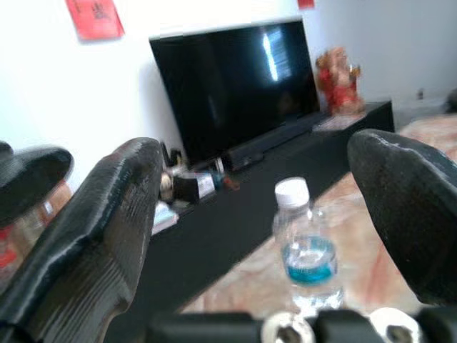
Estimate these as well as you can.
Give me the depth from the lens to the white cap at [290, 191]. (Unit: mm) 255
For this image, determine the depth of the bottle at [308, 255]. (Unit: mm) 261
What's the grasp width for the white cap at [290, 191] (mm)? 30
